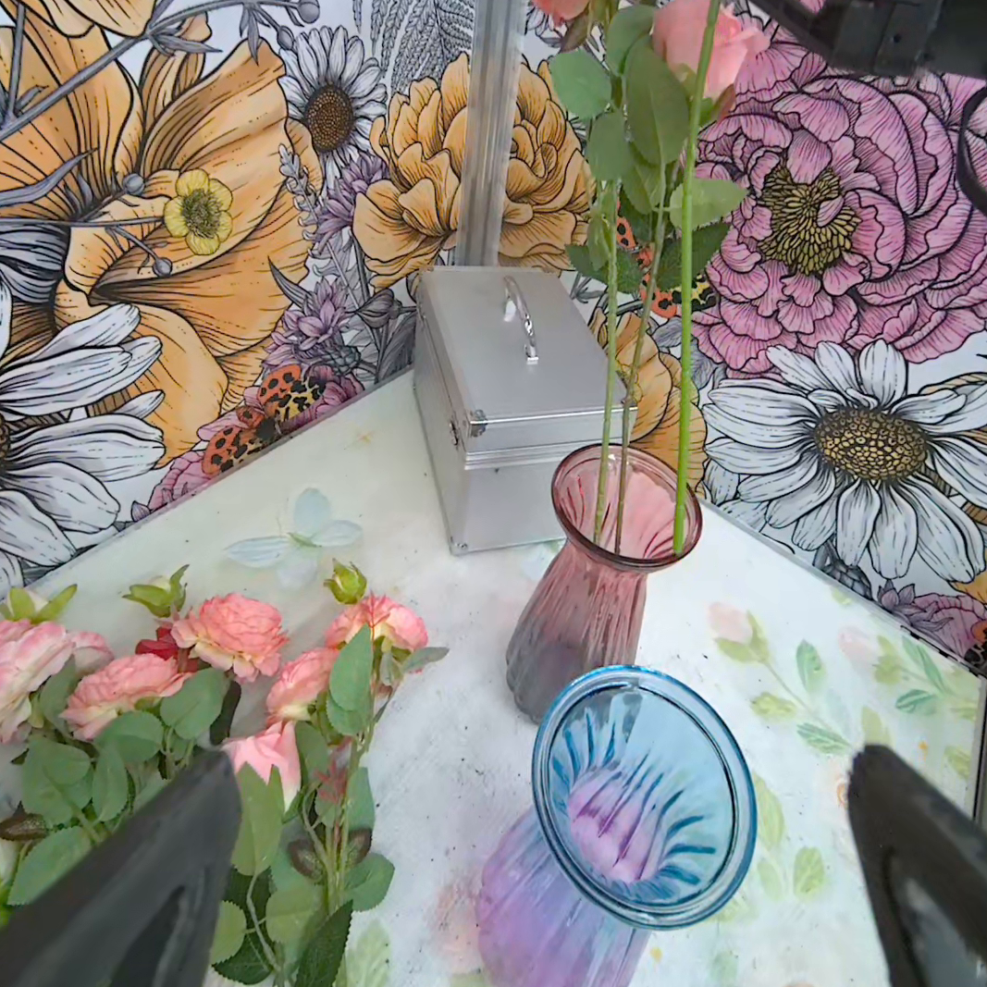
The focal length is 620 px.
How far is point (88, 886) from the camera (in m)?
0.069
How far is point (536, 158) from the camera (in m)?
0.732
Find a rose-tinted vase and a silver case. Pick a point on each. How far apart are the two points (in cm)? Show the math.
Rose-tinted vase: at (580, 621), depth: about 43.6 cm
Silver case: at (506, 409), depth: about 52.8 cm
Difference across the image: about 15.4 cm
Depth difference = 52.8 - 43.6 = 9.2 cm
Total distance = sqrt(difference across the image^2 + depth difference^2) = sqrt(15.4^2 + 9.2^2) = 17.9 cm
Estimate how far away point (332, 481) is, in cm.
65.6
